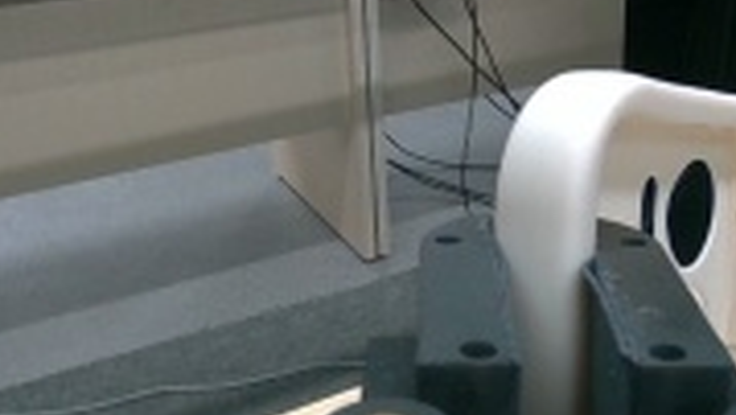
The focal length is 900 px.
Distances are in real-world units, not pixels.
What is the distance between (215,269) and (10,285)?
0.430m

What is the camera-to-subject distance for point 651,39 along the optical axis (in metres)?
1.459

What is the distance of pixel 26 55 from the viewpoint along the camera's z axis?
4.988 ft

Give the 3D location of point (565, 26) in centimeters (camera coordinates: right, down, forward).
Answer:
(43.2, -39.2, 191.4)

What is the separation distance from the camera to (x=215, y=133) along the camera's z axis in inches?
67.72

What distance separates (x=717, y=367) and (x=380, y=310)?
173.6 centimetres

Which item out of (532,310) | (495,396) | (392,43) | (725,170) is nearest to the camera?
(495,396)

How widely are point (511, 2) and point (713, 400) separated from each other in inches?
72.18

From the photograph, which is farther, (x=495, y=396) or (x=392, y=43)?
(x=392, y=43)

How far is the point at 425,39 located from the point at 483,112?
1.704ft

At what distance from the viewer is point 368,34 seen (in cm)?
173.2

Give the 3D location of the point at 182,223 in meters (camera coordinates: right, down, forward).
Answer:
(-0.435, 0.041, 2.196)

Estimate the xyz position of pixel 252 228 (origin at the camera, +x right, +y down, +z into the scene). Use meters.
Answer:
(-0.265, 0.050, 2.155)

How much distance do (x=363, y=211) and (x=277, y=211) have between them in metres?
0.360

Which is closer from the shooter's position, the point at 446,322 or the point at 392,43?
the point at 446,322

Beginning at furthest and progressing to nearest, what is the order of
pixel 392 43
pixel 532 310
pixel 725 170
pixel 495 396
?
pixel 392 43 → pixel 725 170 → pixel 532 310 → pixel 495 396

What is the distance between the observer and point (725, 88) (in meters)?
1.440

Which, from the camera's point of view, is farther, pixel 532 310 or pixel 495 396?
pixel 532 310

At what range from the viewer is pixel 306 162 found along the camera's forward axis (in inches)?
84.73

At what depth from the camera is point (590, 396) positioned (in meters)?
0.094

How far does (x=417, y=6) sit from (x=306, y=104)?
288mm

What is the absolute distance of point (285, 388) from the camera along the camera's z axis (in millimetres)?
1595

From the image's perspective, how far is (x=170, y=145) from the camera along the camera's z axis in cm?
169.4
